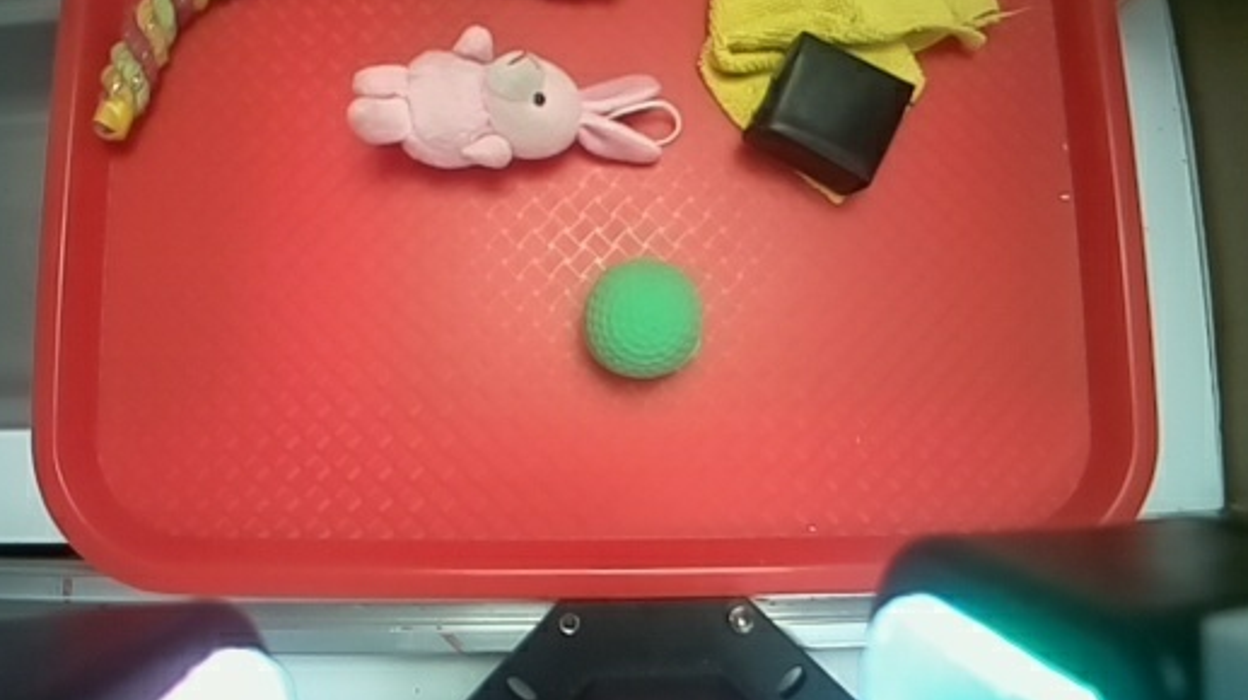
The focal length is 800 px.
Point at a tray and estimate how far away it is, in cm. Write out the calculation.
Location: (146, 483)
Edges: (44, 212), (1135, 191)
Apparent size = √((1135 - 44)² + (212 - 191)²) = 1091 px
Physical size ≈ 40.5 cm
Distance = focal length × physical size / apparent size = 800 × 40.5 / 1091 = 29.7 cm
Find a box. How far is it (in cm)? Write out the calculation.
Location: (831, 112)
Edges: (772, 86), (887, 146)
Apparent size = √((887 - 772)² + (146 - 86)²) = 130 px
Physical size ≈ 4.6 cm
Distance = focal length × physical size / apparent size = 800 × 4.6 / 130 = 28.3 cm
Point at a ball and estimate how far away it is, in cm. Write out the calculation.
Location: (648, 317)
Edges: (643, 259), (643, 380)
Apparent size = 380 - 259 = 121 px
Physical size ≈ 4.1 cm
Distance = focal length × physical size / apparent size = 800 × 4.1 / 121 = 27.1 cm
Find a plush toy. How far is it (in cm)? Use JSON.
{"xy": [486, 112], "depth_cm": 27.1}
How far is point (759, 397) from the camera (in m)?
0.291
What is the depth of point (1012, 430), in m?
0.293
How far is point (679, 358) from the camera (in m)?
0.268
